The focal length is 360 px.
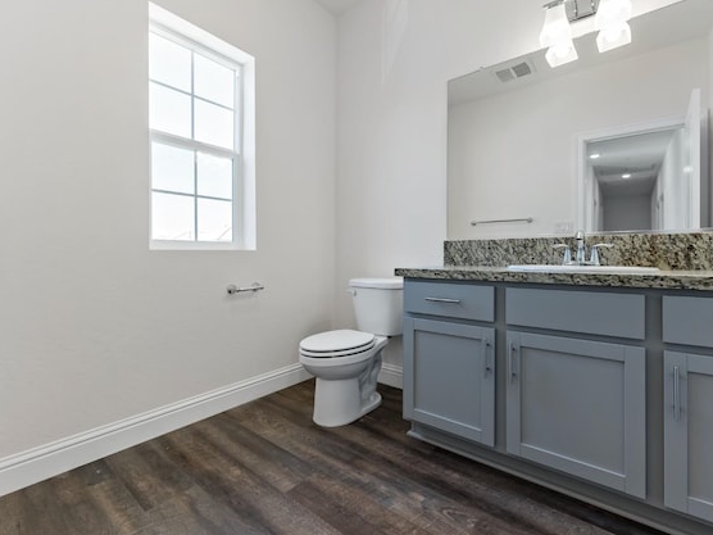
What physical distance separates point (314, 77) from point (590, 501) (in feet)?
9.51

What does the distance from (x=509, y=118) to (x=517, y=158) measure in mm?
236

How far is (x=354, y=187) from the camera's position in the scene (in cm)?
273

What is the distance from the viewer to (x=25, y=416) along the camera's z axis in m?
1.49

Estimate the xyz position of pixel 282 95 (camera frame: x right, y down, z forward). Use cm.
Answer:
(-50, -118, 248)

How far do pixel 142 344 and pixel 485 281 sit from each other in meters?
1.66

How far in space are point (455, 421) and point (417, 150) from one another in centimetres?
164

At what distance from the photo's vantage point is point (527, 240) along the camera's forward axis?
190cm

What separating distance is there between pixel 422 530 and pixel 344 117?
2.60m

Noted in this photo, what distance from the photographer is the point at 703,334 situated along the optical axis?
3.41 ft

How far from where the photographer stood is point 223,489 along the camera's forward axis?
1.44 meters

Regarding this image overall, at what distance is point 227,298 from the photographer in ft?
7.15

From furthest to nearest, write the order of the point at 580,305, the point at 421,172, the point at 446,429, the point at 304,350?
the point at 421,172, the point at 304,350, the point at 446,429, the point at 580,305

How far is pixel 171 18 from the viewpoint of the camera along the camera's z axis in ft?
6.27

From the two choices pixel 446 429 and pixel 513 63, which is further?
pixel 513 63

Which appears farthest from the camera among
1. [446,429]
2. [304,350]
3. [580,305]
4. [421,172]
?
[421,172]

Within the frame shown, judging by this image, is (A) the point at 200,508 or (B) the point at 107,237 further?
(B) the point at 107,237

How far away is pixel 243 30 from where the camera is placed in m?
2.22

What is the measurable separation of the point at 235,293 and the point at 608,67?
2.29m

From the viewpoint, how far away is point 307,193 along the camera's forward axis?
2.66 meters

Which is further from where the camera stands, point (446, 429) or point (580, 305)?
point (446, 429)

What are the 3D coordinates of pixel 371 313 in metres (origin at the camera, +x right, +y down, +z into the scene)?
(0.09, 0.29, 2.25)

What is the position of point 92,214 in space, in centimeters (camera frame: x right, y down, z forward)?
(-118, -24, 165)
